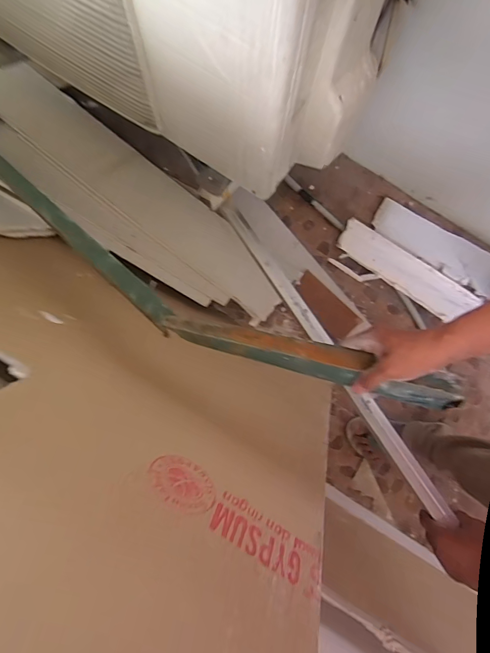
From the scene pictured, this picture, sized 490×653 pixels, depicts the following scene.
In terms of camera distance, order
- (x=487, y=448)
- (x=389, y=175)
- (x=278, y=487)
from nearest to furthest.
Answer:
(x=278, y=487)
(x=487, y=448)
(x=389, y=175)

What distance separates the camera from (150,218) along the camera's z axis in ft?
3.359

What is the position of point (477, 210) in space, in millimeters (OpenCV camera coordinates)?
(672, -336, 1101)

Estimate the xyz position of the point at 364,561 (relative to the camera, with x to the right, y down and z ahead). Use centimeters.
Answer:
(22.8, 44.8, 72.7)

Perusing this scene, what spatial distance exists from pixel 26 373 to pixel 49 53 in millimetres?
680

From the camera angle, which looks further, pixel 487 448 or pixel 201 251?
pixel 201 251

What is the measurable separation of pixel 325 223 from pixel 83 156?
0.701 meters

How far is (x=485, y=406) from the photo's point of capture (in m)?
1.051

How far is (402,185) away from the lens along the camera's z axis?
1142 mm

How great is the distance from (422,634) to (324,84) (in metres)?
0.901

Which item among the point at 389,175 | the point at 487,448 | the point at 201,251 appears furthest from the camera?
the point at 389,175

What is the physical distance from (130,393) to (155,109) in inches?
21.66

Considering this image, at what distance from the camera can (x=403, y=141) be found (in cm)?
103.1

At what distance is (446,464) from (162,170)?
1.069 meters

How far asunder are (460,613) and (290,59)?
1.009m

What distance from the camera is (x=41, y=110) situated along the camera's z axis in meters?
1.053

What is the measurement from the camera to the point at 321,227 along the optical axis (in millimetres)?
1126

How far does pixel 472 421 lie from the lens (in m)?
1.056

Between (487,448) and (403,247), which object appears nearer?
(487,448)

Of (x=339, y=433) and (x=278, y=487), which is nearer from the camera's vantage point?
(x=278, y=487)

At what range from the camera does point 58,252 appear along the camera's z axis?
0.853 metres

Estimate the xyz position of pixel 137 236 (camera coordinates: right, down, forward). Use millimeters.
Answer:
(-276, -231, 982)

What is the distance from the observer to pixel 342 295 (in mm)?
1088
